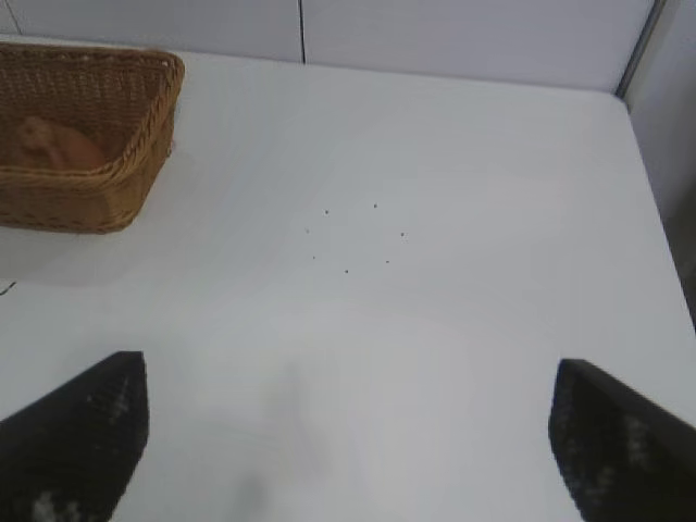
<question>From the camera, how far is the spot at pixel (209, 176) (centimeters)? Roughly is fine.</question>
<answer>Approximately 55 cm</answer>
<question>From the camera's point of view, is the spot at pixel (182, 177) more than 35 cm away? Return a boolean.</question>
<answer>True</answer>
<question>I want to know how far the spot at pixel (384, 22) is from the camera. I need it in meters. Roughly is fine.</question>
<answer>Approximately 0.67 m</answer>
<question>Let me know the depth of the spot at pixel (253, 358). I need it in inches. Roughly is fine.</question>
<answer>Approximately 16 in</answer>
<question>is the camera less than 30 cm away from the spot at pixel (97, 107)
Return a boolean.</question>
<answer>False</answer>
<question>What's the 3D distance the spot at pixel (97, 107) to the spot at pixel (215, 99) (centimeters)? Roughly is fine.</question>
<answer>Approximately 13 cm</answer>
